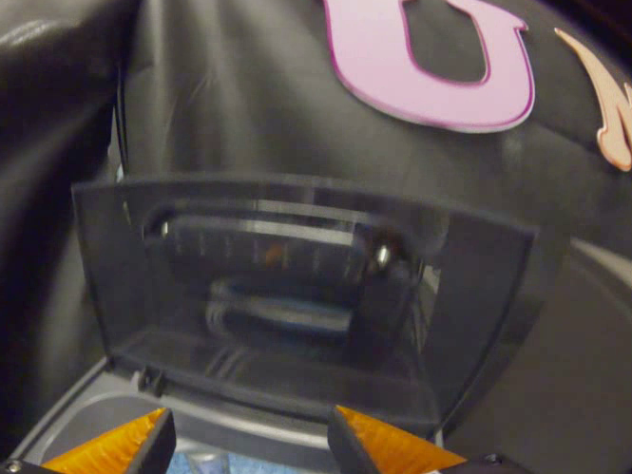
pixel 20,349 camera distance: 0.230 m.
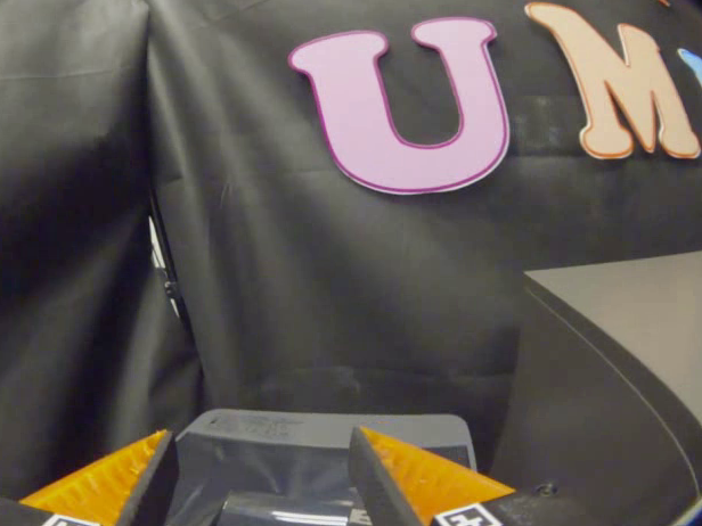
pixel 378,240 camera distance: 0.380 m.
